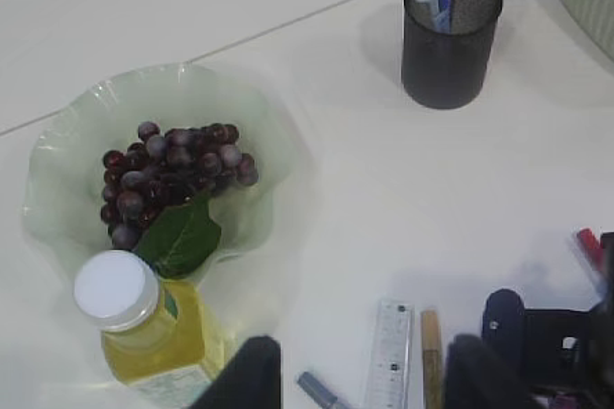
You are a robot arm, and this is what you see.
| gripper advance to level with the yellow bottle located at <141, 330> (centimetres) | 22.2 |
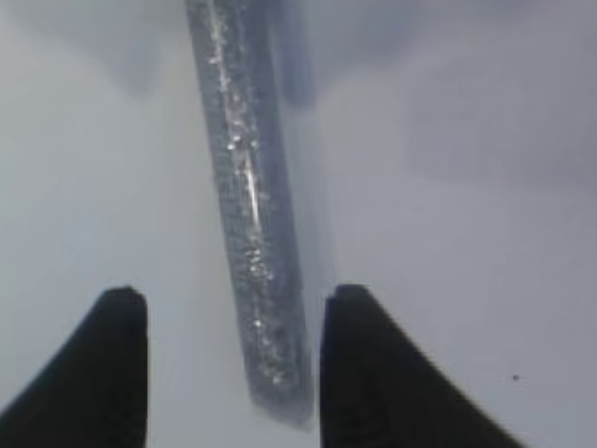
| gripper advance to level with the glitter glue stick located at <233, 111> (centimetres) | 5.2 |
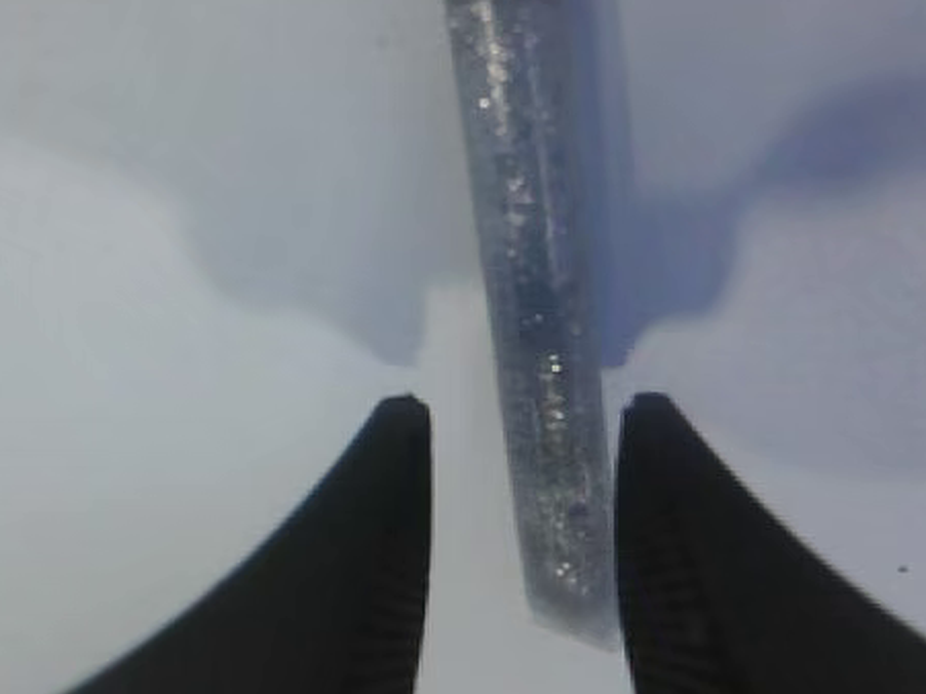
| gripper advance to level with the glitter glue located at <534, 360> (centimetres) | 1.4 |
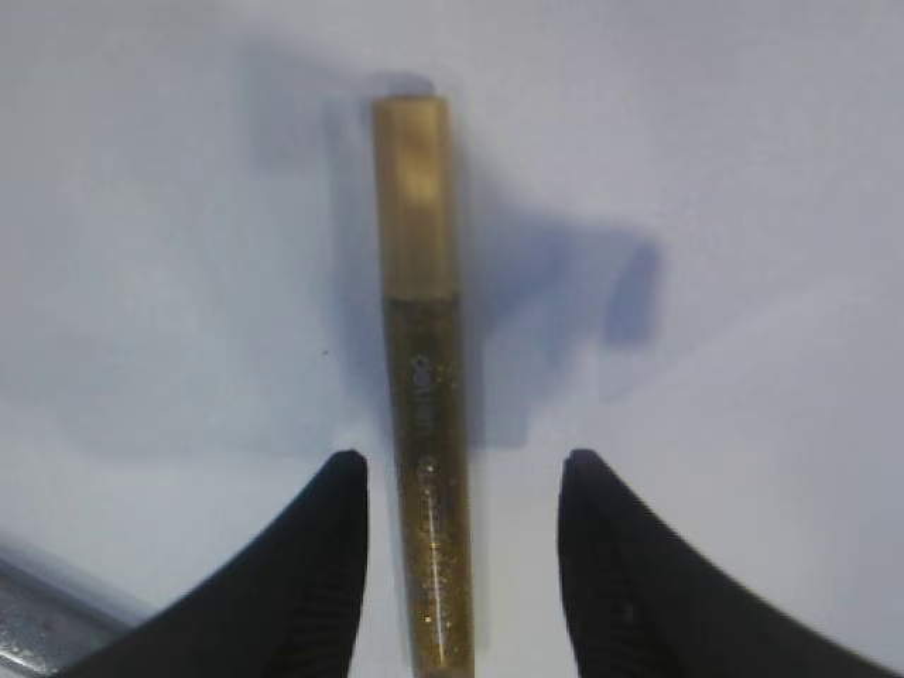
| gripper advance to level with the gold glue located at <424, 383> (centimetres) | 0.8 |
